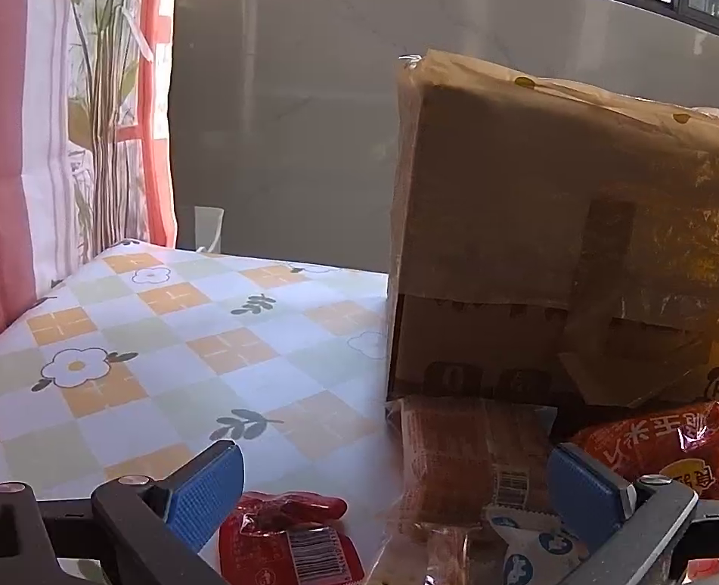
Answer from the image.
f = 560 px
* **closer one (the red sachet at pixel (289, 550), the checked desk at pixel (103, 350)):** the red sachet
* **farther object (the spot at (656, 460) | the spot at (316, 362)):** the spot at (316, 362)
* **which nearer the spot at (130, 212) vs the spot at (75, 206):** the spot at (75, 206)
* **viewer distance to the small white packet at pixel (527, 561):** 22.1 cm
